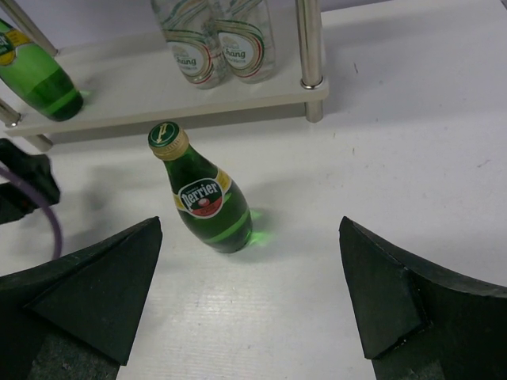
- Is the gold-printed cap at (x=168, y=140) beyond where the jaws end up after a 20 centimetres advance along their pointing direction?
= No.
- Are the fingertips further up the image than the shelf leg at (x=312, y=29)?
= No.
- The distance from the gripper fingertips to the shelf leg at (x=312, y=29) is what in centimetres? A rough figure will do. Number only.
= 26
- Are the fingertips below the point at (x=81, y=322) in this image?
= No.
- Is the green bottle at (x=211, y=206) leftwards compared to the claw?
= Yes.
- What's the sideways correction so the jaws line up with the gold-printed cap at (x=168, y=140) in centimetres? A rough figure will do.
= 6 to the left
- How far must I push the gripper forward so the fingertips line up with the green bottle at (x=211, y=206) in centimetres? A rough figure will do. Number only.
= 9
